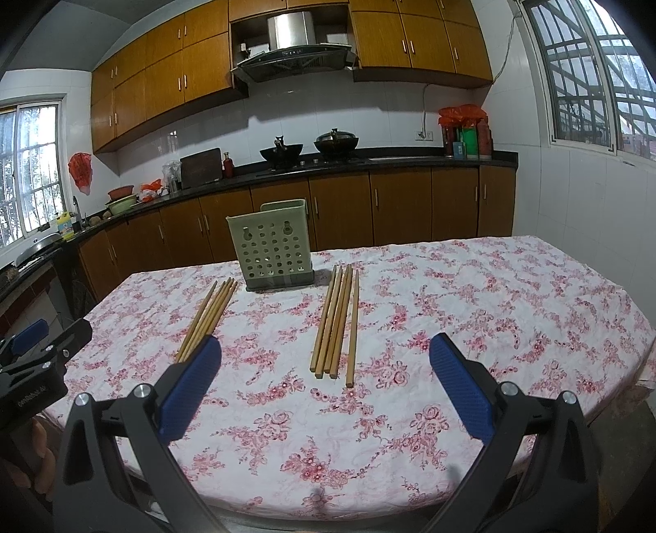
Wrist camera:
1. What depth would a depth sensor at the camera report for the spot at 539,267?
Around 0.40 m
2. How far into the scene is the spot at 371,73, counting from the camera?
Around 1.46 m
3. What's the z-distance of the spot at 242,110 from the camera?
Around 1.76 m
